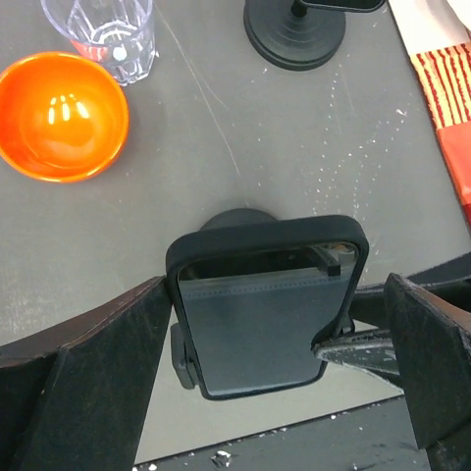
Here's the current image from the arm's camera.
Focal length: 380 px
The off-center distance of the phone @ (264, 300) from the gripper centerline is 5 millimeters to the left.
